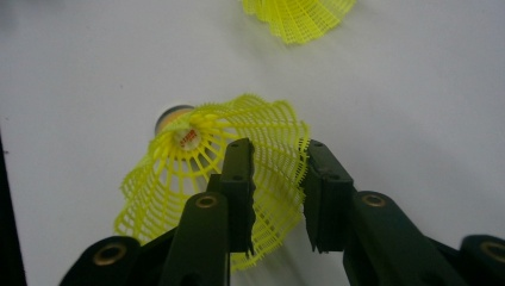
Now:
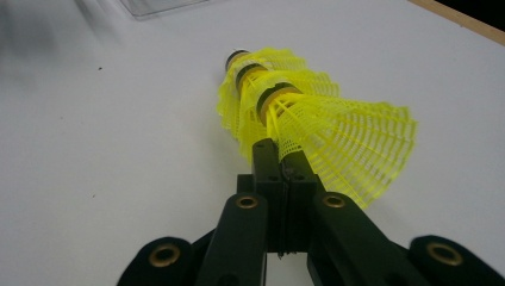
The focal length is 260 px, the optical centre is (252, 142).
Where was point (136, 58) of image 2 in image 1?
out of view
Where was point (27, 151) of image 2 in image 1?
[66, 58]
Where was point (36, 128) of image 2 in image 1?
[69, 39]
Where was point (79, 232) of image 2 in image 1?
[113, 115]
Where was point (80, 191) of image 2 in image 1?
[111, 84]
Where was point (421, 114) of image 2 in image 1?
out of view
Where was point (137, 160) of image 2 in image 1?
[156, 54]
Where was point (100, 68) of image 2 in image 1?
out of view
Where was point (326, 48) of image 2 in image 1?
out of view
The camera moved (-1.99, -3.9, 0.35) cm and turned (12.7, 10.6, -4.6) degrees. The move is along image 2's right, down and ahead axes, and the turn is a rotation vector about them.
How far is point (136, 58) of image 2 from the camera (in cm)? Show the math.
Match in image 1: out of view, so can't triangulate
Depth ≈ 23.2 cm
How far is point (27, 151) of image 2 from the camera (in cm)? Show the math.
Match in image 1: (66, 58)
Lens distortion: small
Without the rotation = (66, 58) rotated by (-12.7, -10.6, 4.6) degrees = (2, 92)
Shift in y = 92 - 151 = -59 px
Pixels from centre = 92 - 142 = -50 px
Depth = (focal length · move down - pixels from centre · move ahead) / shift = (260 · (-3.9) - (-50) · 0.35) / (-59) = (-1014 - (-17.5)) / (-59) = -996.5 / (-59) = 16.9 cm
